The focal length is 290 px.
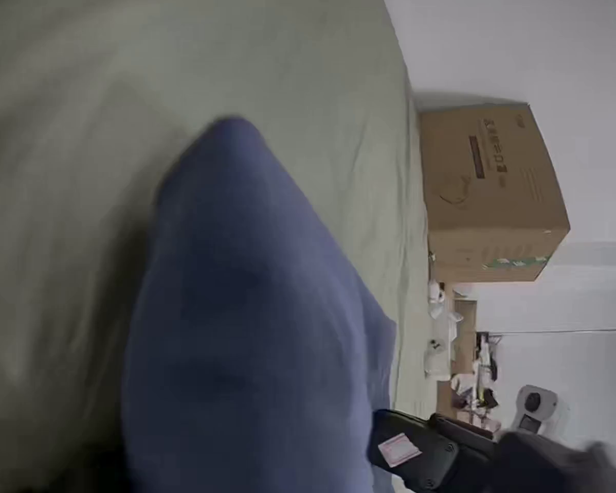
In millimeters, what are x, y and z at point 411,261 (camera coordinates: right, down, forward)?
(173, 21, 471)

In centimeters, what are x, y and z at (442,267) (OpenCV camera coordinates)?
(55.1, 7.2, 111.8)

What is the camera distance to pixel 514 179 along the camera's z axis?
2.713ft

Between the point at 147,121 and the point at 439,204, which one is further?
the point at 439,204

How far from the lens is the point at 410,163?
0.586 m

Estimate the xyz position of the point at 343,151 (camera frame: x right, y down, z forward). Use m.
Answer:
(0.023, -0.068, 0.201)

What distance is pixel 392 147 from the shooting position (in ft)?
1.277

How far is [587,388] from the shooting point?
1.750 meters

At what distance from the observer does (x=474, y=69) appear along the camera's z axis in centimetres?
87.2

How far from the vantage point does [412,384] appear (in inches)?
17.30

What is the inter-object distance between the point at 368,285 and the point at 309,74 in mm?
159

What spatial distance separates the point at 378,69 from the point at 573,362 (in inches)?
128.85

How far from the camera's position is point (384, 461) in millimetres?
131

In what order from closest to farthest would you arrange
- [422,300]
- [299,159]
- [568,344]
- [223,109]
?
[223,109], [299,159], [422,300], [568,344]

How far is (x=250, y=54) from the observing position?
0.110m

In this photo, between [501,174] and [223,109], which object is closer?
[223,109]

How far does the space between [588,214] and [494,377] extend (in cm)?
181.2

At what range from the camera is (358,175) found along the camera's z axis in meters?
0.228

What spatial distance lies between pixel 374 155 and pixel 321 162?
0.460 feet

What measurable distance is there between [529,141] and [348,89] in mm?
1044

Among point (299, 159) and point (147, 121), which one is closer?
point (147, 121)

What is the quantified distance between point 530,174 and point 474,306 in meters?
1.130

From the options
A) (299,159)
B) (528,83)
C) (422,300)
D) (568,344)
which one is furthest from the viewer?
(568,344)
